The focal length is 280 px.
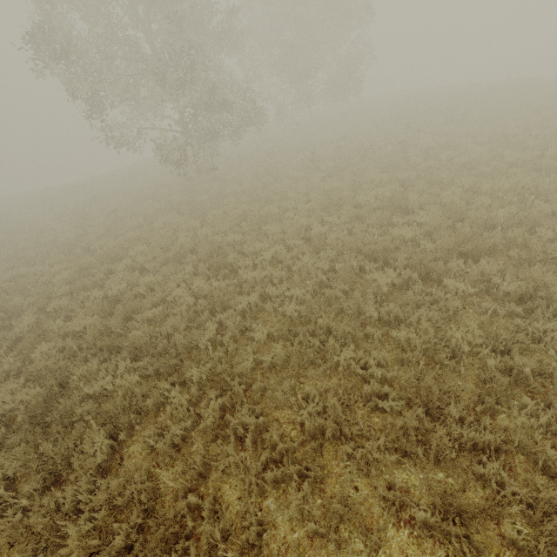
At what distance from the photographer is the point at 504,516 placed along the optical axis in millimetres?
2969

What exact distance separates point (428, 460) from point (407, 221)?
249 inches

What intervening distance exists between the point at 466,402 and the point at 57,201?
29950mm

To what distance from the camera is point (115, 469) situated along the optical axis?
431cm

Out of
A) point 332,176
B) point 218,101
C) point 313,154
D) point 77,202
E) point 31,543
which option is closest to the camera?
point 31,543

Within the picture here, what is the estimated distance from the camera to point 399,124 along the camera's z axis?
17516 millimetres

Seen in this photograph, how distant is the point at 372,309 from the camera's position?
207 inches

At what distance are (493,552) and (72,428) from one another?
6.36 meters

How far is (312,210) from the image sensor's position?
10.7 metres

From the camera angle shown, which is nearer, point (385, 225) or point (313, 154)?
point (385, 225)

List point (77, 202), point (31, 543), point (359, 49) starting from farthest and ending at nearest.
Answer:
point (359, 49) > point (77, 202) > point (31, 543)

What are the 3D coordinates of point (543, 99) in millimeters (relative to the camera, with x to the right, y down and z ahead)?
(13240, -8935, 13914)

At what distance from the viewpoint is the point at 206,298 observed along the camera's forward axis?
7371 millimetres

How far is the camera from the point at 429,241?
21.5ft

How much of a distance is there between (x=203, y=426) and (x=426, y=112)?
22.2 metres

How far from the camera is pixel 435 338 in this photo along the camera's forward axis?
15.0ft

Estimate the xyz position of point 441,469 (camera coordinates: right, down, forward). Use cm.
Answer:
(200, 234, 341)

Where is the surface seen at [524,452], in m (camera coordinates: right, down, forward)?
(2.93, 2.08, 3.31)

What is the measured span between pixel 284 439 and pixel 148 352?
349 centimetres

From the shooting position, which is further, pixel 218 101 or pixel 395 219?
pixel 218 101
